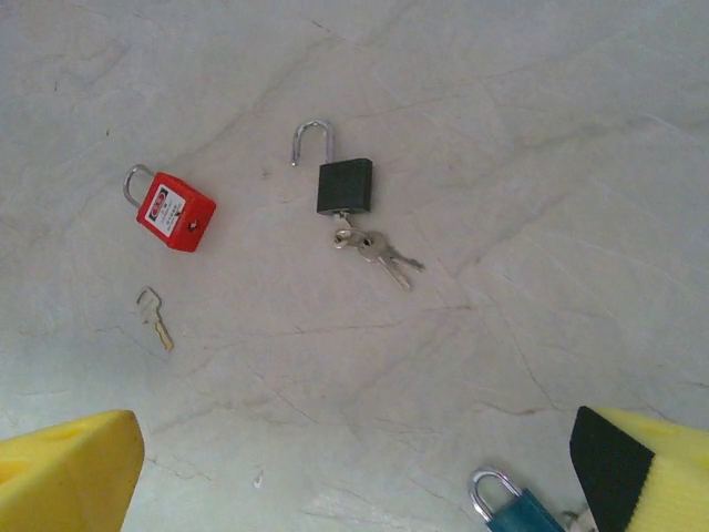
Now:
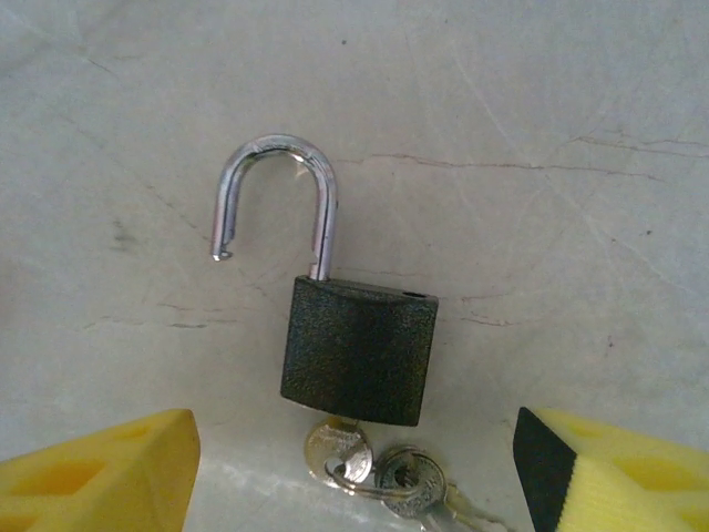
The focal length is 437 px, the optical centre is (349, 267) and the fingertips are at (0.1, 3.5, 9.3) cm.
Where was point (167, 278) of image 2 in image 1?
[280, 185]
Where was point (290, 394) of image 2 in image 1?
[320, 209]
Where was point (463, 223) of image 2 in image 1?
[384, 133]
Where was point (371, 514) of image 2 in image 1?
[359, 269]
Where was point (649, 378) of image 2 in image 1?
[470, 179]
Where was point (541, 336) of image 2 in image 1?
[421, 171]
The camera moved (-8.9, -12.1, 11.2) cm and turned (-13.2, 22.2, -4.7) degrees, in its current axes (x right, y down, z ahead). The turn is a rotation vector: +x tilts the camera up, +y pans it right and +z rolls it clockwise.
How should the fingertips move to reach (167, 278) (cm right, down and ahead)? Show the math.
Match in image 1: (280, 185)
Lens distortion: small
Without the rotation = (280, 185) rotated by (13.2, -22.2, 4.7) degrees = (83, 35)
Shift in y = 35 - 278 = -243 px
Pixels from centre = 35 - 267 = -232 px
Depth = (focal length × move down - pixels from centre × move ahead) / shift = (437 × (-12.1) - (-232) × 11.2) / (-243) = (-5287.7 - (-2598.4)) / (-243) = -2689.3 / (-243) = 11.1 cm
Right of the camera = (x - centre x) × depth / focal length = (167 - 349) × 11.1 / 437 = -4.6 cm
Down from the camera = (y - centre y) × depth / focal length = (278 - 267) × 11.1 / 437 = 0.3 cm
Offset = (right, down, depth) - fingertips = (-4.6, 0.3, 11.1) - (0.1, 3.5, 9.3) = (-4.7, -3.2, 1.8) cm
Between the fingers? no
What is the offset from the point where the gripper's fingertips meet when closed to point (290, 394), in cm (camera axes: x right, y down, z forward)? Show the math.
Match in image 1: (320, 209)
Lens distortion: small
Without the rotation = (320, 209) rotated by (13.2, -22.2, 4.7) degrees = (138, 77)
Shift in y = 77 - 394 = -317 px
Pixels from centre = 77 - 267 = -190 px
Depth = (focal length × move down - pixels from centre × move ahead) / shift = (437 × (-12.1) - (-190) × 11.2) / (-317) = (-5287.7 - (-2128)) / (-317) = -3159.7 / (-317) = 10.0 cm
Right of the camera = (x - centre x) × depth / focal length = (290 - 349) × 10.0 / 437 = -1.4 cm
Down from the camera = (y - centre y) × depth / focal length = (394 - 267) × 10.0 / 437 = 2.9 cm
Offset = (right, down, depth) - fingertips = (-1.4, 2.9, 10.0) - (0.1, 3.5, 9.3) = (-1.5, -0.6, 0.7) cm
Between the fingers? maybe
